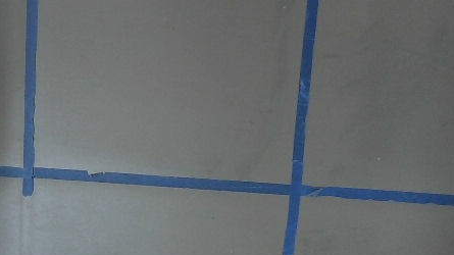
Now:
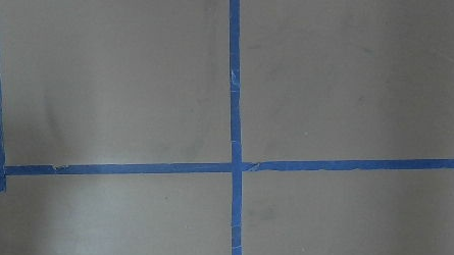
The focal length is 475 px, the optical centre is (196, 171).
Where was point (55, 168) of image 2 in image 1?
[89, 174]
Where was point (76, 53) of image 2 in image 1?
[124, 46]
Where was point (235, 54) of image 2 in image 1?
[306, 62]
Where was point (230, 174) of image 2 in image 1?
[287, 197]
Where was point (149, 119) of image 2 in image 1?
[201, 128]
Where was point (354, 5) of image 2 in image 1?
[449, 18]
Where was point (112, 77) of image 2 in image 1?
[164, 76]
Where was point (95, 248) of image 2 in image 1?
out of view
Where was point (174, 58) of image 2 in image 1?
[237, 61]
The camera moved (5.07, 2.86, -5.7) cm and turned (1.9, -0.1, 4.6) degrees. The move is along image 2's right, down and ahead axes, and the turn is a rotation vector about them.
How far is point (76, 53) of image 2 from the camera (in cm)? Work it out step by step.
Same point in image 1: (124, 46)
Lens distortion: small
With the camera's turn undone = (124, 46) rotated by (-1.9, 0.1, -4.6) degrees = (116, 69)
Parallax in x = 116 − 76 = 40 px
Pixels from centre = 116 − 196 = -80 px
Depth = (focal length × move right − pixels from centre × move ahead) / parallax = (475 × 5.07 − (-80) × (-5.7)) / 40 = (2408.25 − 456) / 40 = 1952.25 / 40 = 48.8 cm
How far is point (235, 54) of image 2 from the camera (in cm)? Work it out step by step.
Same point in image 1: (306, 62)
Lens distortion: small
With the camera's turn undone = (306, 62) rotated by (-1.9, 0.1, -4.6) degrees = (298, 70)
Parallax in x = 298 − 235 = 63 px
Pixels from centre = 298 − 196 = 102 px
Depth = (focal length × move right − pixels from centre × move ahead) / parallax = (475 × 5.07 − 102 × (-5.7)) / 63 = (2408.25 − (-581.4)) / 63 = 2989.65 / 63 = 47.5 cm
